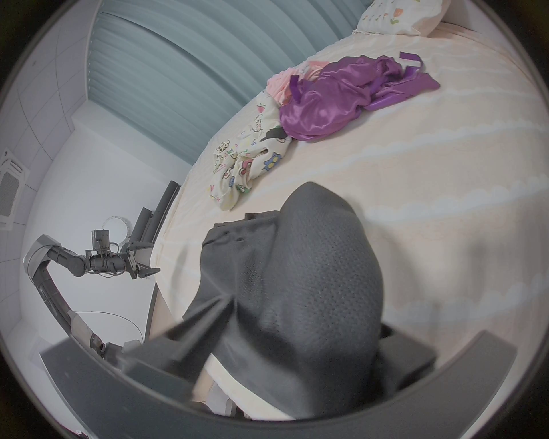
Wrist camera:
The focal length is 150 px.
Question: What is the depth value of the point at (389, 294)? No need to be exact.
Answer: Approx. 8 centimetres

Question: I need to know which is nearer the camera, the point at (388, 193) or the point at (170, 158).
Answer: The point at (388, 193)

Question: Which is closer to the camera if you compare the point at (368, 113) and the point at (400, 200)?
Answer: The point at (400, 200)

